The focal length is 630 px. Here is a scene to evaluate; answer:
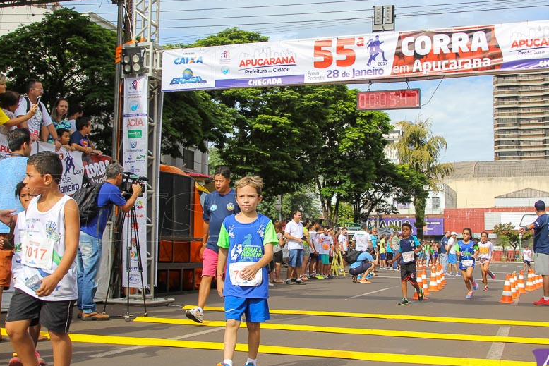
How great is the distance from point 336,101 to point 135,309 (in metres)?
32.1

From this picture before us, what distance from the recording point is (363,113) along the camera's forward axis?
42.4 meters

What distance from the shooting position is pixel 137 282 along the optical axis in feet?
37.4

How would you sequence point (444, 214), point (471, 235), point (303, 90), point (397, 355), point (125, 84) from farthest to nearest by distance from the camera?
1. point (444, 214)
2. point (303, 90)
3. point (471, 235)
4. point (125, 84)
5. point (397, 355)

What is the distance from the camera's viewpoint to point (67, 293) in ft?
13.7

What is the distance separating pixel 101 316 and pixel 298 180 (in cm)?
2672

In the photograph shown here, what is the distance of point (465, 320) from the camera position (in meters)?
9.35

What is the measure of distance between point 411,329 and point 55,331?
17.4ft

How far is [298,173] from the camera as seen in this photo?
3399 centimetres

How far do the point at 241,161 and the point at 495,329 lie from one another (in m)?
24.0

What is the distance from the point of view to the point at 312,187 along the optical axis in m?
46.6

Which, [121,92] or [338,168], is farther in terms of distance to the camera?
[338,168]

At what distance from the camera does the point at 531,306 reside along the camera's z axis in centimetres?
1213

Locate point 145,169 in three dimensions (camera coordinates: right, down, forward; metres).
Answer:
(-2.52, -0.26, 12.20)

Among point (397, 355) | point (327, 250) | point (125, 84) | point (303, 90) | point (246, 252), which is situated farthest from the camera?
point (303, 90)

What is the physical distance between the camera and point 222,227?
5.38 m

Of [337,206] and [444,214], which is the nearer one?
[337,206]

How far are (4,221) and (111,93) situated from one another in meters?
17.8

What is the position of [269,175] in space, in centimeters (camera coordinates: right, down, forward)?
(-24, -37, 3285)

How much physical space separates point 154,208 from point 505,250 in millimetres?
54387

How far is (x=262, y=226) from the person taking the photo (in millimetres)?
5224

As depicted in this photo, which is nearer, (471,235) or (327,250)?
(471,235)

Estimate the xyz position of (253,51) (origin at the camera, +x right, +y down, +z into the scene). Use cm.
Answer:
(-41, -260, 1236)
